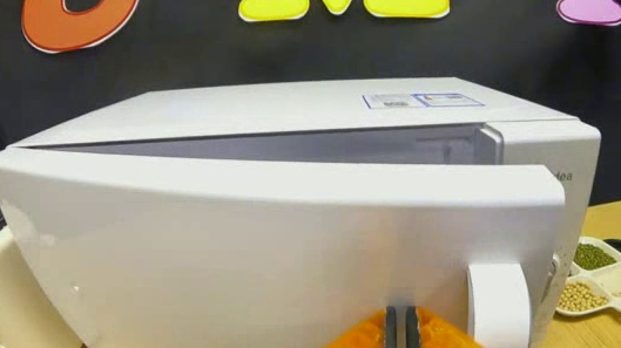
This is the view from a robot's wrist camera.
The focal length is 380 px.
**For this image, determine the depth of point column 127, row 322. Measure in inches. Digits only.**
7.2

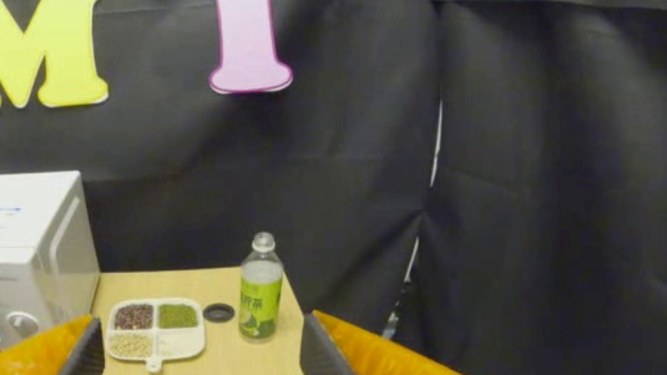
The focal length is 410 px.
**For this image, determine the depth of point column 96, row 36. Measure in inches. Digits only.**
25.3

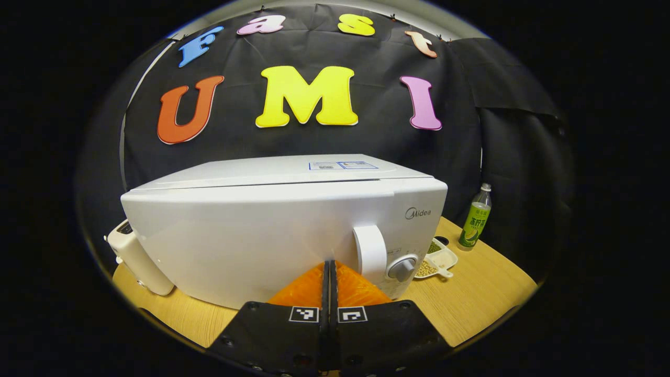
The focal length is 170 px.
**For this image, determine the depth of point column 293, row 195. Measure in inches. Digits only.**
4.5

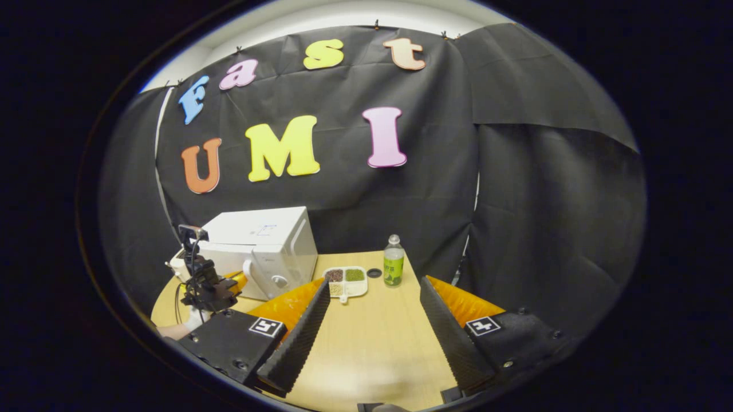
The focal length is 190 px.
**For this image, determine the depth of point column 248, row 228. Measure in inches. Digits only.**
19.8

